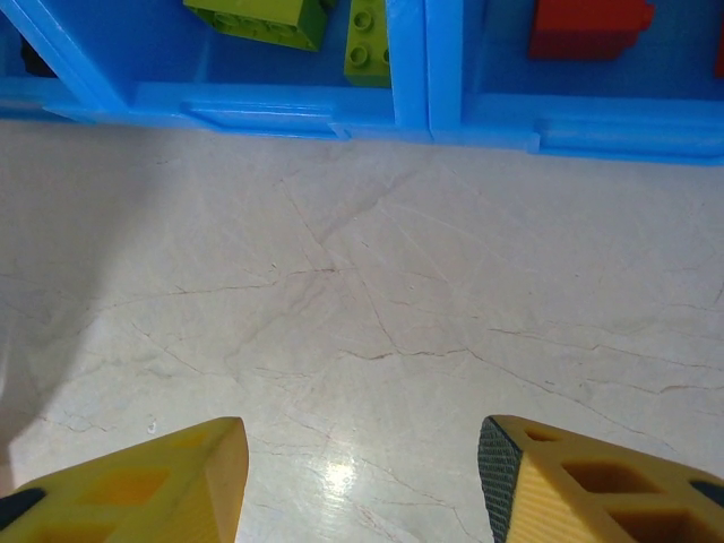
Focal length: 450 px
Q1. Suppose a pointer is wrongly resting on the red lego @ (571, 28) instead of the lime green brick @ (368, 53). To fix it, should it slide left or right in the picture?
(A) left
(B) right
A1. (A)

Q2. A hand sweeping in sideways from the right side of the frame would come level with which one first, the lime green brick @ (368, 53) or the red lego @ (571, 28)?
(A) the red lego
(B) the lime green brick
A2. (A)

